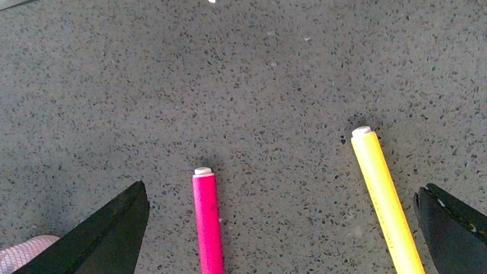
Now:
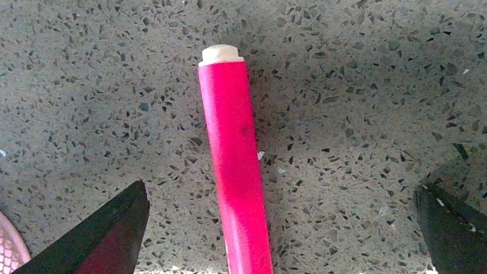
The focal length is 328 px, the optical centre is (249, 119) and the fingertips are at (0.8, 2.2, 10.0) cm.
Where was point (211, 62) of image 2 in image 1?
[198, 176]
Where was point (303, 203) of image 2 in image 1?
[240, 245]
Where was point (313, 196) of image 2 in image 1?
[245, 241]
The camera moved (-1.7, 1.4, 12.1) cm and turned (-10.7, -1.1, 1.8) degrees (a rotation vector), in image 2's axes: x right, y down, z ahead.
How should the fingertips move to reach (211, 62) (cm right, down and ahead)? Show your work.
Match in image 1: (198, 176)
Lens distortion: small
Corrected for the turn = (198, 176) rotated by (10.7, 1.1, -1.8) degrees = (206, 116)
Parallax in y = 116 - 62 = 54 px
Pixels from centre = 116 - 119 = -3 px
Depth = (focal length * move down - pixels from centre * move ahead) / parallax = (328 * 1.4 - (-3) * 12.1) / 54 = (459.2 - (-36.3)) / 54 = 495.5 / 54 = 9.2 cm
Right of the camera = (x - centre x) * depth / focal length = (211 - 249) * 9.2 / 328 = -1.1 cm
Down from the camera = (y - centre y) * depth / focal length = (62 - 119) * 9.2 / 328 = -1.6 cm
Offset = (right, down, depth) - fingertips = (-1.1, -1.6, 9.2) - (0.8, 2.2, 10.0) = (-1.9, -3.8, -0.8) cm
Between the fingers? no
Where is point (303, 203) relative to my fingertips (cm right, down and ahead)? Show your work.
Match in image 1: (240, 245)
Lens distortion: small
Corrected for the turn = (240, 245) rotated by (10.7, 1.1, -1.8) degrees = (249, 179)
Parallax in x = 249 - 303 = -54 px
Pixels from centre = 249 - 249 = 0 px
Depth = (focal length * move right - pixels from centre * move ahead) / parallax = (328 * (-1.7) - 0 * 12.1) / (-54) = (-557.6 - 0) / (-54) = -557.6 / (-54) = 10.3 cm
Right of the camera = (x - centre x) * depth / focal length = (303 - 249) * 10.3 / 328 = 1.7 cm
Down from the camera = (y - centre y) * depth / focal length = (203 - 119) * 10.3 / 328 = 2.6 cm
Offset = (right, down, depth) - fingertips = (1.7, 2.6, 10.3) - (0.8, 2.2, 10.0) = (0.9, 0.4, 0.3) cm
Between the fingers? yes
